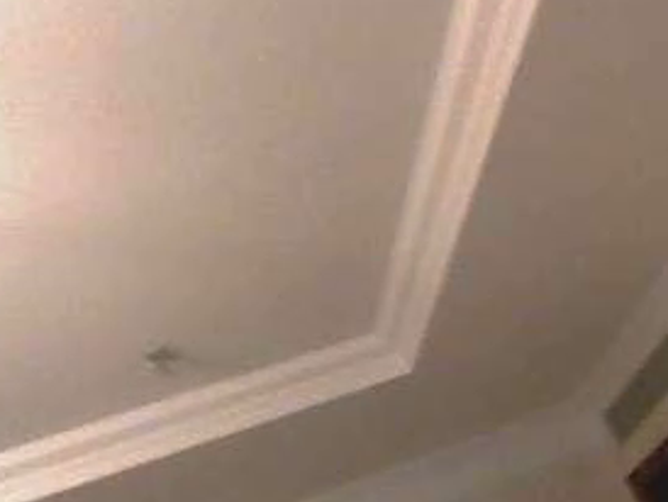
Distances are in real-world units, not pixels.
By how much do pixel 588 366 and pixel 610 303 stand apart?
57.7 centimetres

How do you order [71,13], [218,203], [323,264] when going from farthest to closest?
[323,264] > [218,203] > [71,13]

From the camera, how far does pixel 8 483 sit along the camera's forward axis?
2729 mm

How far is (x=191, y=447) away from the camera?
286.8 cm

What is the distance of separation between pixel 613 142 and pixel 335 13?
845 millimetres

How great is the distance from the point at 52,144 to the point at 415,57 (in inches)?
28.08

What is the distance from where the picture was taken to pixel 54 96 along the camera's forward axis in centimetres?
175.1

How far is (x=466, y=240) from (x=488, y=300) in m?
0.440

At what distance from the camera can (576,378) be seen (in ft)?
12.661

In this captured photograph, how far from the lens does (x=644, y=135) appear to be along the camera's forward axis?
234.1 cm

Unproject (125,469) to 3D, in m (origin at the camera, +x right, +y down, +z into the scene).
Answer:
(-0.593, 0.630, 2.800)

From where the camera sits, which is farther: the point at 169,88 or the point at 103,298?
the point at 103,298

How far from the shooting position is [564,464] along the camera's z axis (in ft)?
13.095

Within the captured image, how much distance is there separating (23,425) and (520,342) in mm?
1578

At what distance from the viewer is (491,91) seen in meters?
2.019

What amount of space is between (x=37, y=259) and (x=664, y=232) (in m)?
1.818

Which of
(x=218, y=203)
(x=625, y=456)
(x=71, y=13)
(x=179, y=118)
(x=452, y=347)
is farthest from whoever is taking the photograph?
(x=625, y=456)

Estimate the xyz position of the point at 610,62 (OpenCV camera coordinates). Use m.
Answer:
(0.582, -0.396, 2.026)

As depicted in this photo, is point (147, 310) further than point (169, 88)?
Yes

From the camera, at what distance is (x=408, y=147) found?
2261 mm

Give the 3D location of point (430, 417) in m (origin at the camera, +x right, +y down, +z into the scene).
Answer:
(0.355, 0.620, 3.515)

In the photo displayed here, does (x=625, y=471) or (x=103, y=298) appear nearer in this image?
(x=103, y=298)

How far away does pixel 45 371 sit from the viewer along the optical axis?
246.8 cm
